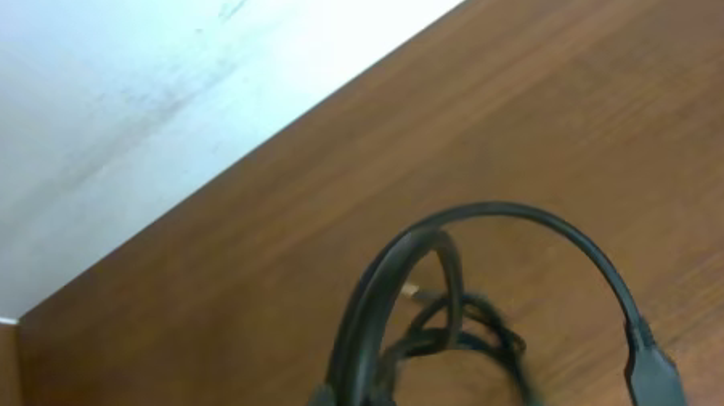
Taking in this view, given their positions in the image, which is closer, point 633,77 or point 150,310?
point 633,77

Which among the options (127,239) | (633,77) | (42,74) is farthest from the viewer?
(127,239)

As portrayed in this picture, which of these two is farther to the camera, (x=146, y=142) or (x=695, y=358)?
(x=146, y=142)

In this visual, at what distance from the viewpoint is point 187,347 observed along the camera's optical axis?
0.585m

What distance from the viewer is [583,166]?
0.488 m

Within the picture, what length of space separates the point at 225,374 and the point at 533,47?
0.480 meters

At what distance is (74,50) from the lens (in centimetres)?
46.8

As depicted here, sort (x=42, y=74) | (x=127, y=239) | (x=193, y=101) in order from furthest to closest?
(x=127, y=239) > (x=193, y=101) > (x=42, y=74)

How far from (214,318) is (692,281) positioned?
18.55 inches

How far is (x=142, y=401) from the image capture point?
1.903 ft

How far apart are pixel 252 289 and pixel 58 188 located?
0.797ft

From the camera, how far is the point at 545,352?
1.438ft

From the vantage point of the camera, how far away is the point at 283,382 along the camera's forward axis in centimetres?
52.2

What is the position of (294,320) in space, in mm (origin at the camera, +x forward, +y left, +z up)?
(545, 71, -124)

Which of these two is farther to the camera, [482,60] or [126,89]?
[482,60]

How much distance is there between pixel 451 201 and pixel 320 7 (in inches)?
9.47

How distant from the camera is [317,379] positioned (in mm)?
508

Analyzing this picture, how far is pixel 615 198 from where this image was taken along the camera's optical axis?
0.466 metres

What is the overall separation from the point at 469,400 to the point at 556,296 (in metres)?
0.119

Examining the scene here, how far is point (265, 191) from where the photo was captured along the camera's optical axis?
625 mm

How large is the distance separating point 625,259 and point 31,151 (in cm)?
57.6

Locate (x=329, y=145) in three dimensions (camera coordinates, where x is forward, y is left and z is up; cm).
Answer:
(61.5, 3.8, 6.7)

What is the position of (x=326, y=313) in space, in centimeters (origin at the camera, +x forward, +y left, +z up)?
(53.2, 3.7, -11.4)
